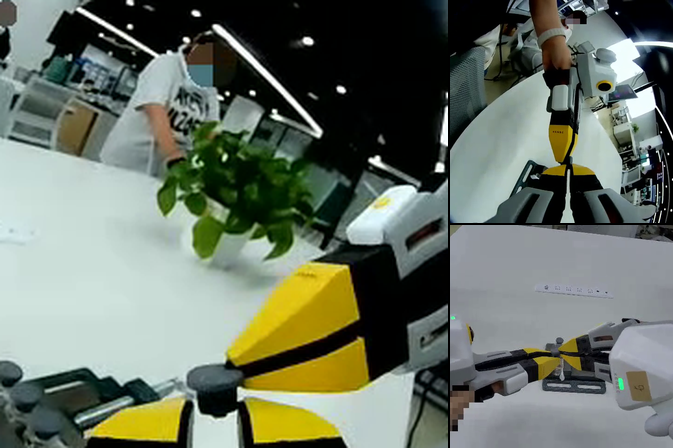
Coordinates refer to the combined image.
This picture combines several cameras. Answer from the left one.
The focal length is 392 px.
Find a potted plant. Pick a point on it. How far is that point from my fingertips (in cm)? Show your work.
Where the fingertips would meet: pixel (220, 414), depth ≈ 11.6 cm
Potted plant: pixel (243, 191), depth ≈ 77.7 cm
Ahead = object depth - fingertip depth = 77.7 - 11.6 = 66.1 cm
Right of the fingertips ≈ 6.4 cm
Down from the fingertips ≈ -13.8 cm
Straight-line distance = sqrt(ahead^2 + right^2 + down^2) = sqrt(66.1^2 + 6.4^2 + (-13.8)^2) = 67.8 cm
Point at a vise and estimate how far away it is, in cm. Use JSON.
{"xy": [2, 439], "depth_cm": 17.5}
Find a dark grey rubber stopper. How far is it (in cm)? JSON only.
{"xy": [213, 384], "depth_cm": 11.2}
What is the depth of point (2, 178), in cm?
71.1
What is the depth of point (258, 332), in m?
0.12
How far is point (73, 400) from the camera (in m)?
0.26
